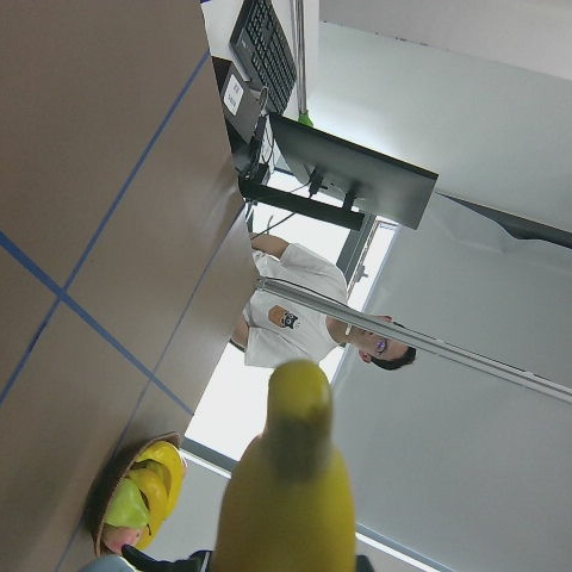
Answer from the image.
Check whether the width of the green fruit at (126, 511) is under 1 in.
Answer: no
